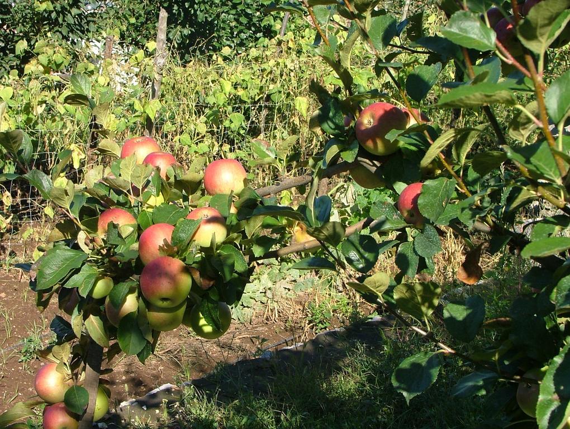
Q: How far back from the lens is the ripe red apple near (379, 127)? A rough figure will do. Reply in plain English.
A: About 1.4 m from the camera.
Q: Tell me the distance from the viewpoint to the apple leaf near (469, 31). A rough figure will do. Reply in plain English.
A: It's 1.1 m away.
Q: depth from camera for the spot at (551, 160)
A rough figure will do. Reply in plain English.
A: 1.1 m from the camera.
